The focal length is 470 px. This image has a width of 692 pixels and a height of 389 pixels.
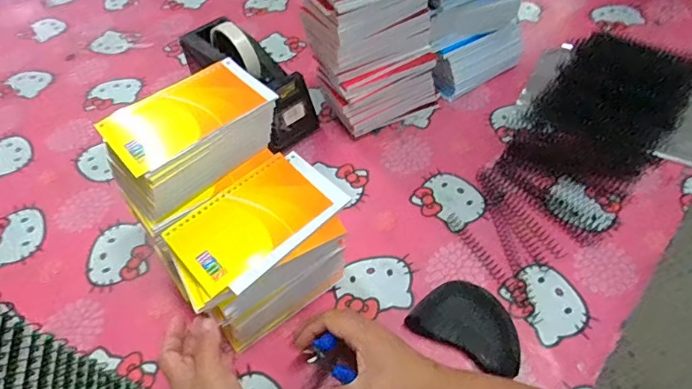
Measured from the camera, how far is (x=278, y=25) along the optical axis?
0.815 metres

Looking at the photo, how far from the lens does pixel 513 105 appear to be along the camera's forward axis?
2.092 ft

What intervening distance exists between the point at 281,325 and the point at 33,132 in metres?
0.485

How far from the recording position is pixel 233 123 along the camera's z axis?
41.4 centimetres

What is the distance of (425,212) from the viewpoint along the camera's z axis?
550 mm

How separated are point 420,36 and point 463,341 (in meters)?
0.363

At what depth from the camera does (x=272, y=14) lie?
2.744 feet

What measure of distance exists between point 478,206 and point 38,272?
502mm

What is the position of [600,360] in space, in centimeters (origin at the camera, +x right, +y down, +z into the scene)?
(23.5, 15.4, 43.4)

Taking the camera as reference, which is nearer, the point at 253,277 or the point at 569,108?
the point at 253,277

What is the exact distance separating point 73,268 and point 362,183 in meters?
0.342

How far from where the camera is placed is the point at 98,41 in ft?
2.642

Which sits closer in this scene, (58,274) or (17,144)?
(58,274)

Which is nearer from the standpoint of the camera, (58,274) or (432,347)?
(432,347)

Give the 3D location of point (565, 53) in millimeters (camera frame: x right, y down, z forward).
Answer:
(310, -199, 664)

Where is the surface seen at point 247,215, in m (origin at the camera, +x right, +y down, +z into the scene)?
(-0.087, 0.018, 0.414)

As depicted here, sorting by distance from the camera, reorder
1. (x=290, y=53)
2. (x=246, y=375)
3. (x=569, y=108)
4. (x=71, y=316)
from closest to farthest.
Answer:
(x=246, y=375)
(x=71, y=316)
(x=569, y=108)
(x=290, y=53)

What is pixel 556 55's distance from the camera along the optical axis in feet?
2.193

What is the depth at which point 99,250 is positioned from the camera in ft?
1.766

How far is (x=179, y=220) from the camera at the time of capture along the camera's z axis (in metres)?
0.413

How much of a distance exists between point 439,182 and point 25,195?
0.524 m

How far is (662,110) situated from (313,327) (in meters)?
0.511

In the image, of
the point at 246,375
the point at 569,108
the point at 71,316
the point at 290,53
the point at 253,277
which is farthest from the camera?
the point at 290,53
